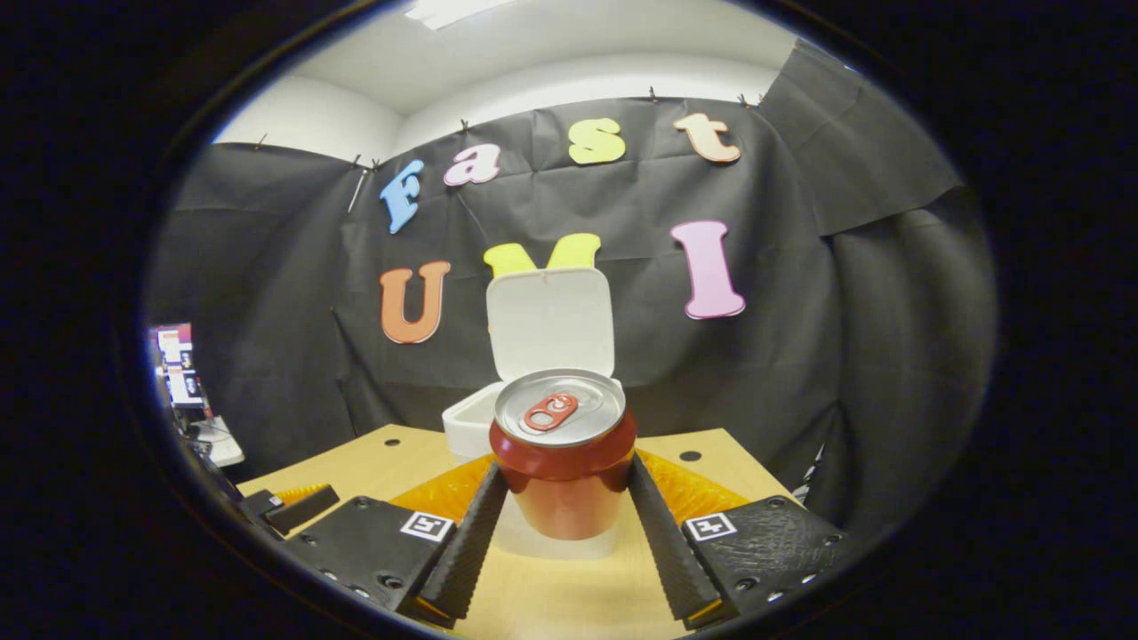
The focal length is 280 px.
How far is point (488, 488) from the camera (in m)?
0.095
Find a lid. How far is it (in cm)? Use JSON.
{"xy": [547, 303], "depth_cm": 41.8}
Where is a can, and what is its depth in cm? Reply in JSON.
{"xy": [563, 428], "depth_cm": 9.9}
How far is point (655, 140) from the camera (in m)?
0.705
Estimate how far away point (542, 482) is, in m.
0.094
